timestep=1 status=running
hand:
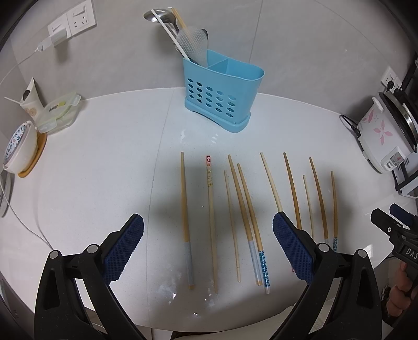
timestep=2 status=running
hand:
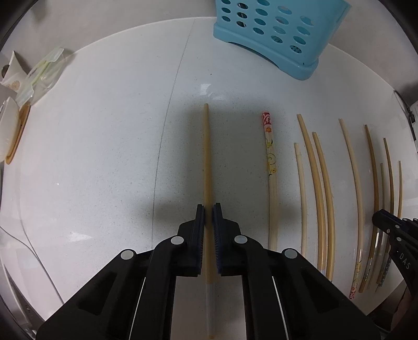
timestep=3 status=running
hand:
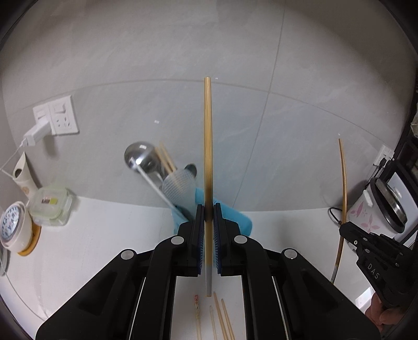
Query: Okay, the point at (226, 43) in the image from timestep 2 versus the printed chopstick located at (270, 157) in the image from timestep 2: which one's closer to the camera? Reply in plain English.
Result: The printed chopstick located at (270, 157) in the image from timestep 2, by the look of it.
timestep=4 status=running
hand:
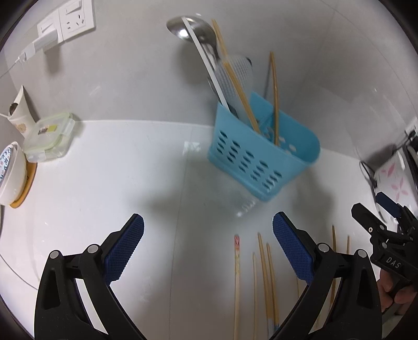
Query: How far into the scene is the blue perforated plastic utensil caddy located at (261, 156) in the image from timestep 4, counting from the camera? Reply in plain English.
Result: The blue perforated plastic utensil caddy located at (261, 156) in the image from timestep 4 sits about 0.213m away.
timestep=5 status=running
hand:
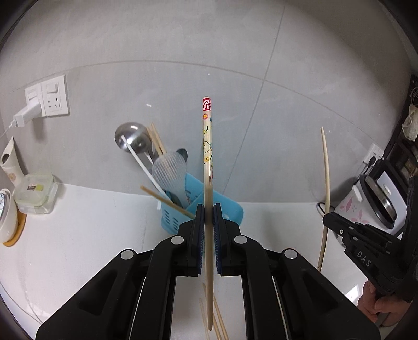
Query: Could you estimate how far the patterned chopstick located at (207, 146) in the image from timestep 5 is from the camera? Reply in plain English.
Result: Roughly 0.139m from the viewpoint.
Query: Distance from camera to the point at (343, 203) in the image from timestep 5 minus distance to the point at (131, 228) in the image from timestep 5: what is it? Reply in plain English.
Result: Roughly 0.090m farther from the camera.
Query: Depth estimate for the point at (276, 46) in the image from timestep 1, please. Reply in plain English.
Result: The point at (276, 46) in the image from timestep 1 sits about 0.281m away.
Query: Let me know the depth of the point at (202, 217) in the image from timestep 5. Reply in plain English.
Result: It's about 0.105m away.
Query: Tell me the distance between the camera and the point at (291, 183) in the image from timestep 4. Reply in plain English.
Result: 0.313m from the camera.
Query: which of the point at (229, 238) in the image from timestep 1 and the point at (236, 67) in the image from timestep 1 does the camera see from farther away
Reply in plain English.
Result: The more distant is the point at (236, 67) in the image from timestep 1.
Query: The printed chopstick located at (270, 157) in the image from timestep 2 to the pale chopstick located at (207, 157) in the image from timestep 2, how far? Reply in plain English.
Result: Roughly 0.057m.
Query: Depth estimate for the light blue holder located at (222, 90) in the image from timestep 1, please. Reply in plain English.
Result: The camera is 0.267m from the light blue holder located at (222, 90) in the image from timestep 1.
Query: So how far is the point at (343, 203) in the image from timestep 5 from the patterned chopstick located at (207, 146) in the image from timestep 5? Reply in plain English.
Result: I'd say 0.602m.
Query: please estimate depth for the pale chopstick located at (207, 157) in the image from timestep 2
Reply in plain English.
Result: The depth is 0.141m.
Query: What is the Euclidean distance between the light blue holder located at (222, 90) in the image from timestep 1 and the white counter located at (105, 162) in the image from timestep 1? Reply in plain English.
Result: They're about 0.276m apart.
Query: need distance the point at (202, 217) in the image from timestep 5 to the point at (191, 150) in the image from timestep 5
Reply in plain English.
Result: About 0.242m, straight-line.
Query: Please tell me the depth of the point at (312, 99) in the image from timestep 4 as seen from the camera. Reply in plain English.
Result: Depth: 0.257m.
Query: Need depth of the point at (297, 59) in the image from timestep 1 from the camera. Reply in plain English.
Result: 0.299m, roughly.
